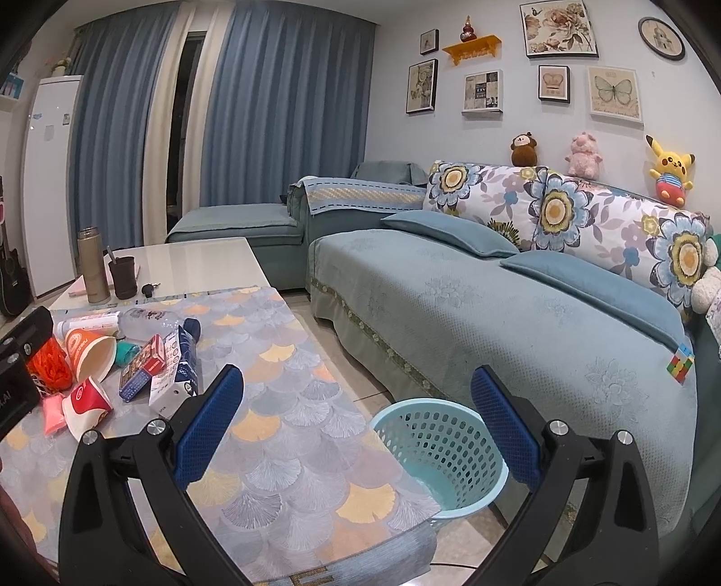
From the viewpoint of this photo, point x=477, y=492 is 398 mm away.
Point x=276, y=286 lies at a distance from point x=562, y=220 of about 1417 mm.
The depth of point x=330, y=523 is 176 mm.
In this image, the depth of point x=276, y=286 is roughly 1503 mm.
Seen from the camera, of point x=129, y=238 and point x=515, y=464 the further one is point x=129, y=238.
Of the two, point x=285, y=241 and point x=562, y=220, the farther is point x=285, y=241.
